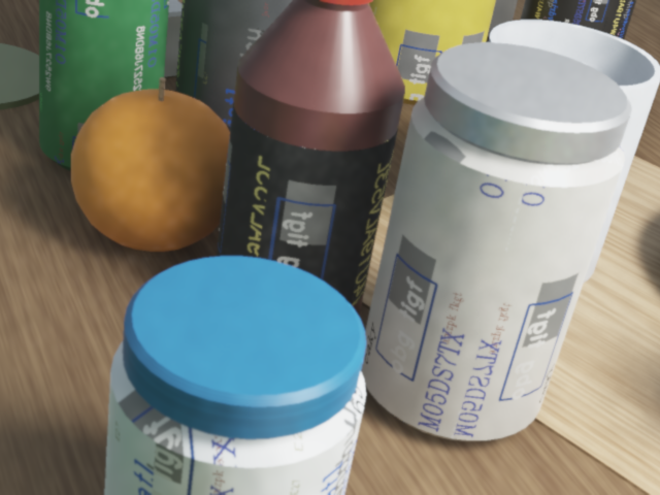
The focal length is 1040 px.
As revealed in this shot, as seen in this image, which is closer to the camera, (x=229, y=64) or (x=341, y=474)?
(x=341, y=474)

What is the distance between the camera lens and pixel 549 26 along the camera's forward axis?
504 millimetres

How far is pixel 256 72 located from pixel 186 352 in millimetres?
147

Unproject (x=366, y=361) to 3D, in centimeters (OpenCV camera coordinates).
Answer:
(1.4, 4.4, 40.5)

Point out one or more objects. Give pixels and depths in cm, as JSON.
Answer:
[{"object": "jar", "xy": [491, 236], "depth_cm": 34.3}]

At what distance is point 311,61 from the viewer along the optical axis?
37.3 centimetres

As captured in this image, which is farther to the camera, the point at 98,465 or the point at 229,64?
the point at 229,64

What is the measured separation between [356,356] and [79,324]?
183mm

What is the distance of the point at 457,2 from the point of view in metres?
0.621

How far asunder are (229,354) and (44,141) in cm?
29.1

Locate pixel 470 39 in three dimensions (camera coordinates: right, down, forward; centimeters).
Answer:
(8.7, -12.8, 64.2)

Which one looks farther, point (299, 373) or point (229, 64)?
point (229, 64)

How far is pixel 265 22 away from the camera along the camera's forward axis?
477 mm

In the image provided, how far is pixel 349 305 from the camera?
0.972 ft

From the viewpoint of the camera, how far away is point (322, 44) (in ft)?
1.224

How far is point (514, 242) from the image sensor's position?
34.3cm

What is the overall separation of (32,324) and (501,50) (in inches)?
8.43

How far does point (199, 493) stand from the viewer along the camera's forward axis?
0.885ft
